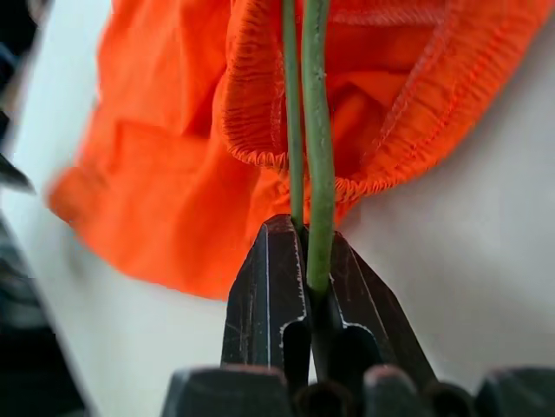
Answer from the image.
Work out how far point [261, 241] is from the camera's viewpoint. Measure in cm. 7.4
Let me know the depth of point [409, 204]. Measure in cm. 12.6
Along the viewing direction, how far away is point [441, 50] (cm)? 9.9
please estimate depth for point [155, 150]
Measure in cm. 21.7
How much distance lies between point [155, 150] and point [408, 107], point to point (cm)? 16.2
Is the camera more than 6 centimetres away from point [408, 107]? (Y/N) Y
